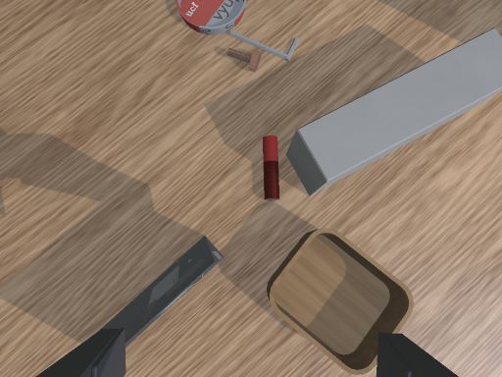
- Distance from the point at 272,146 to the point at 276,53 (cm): 7.4
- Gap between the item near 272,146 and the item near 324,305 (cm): 2.9
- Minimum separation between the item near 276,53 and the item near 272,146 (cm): 6.1
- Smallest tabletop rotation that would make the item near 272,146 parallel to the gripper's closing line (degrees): 88
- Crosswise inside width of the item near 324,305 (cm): 5.5
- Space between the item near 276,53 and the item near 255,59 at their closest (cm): 0.7
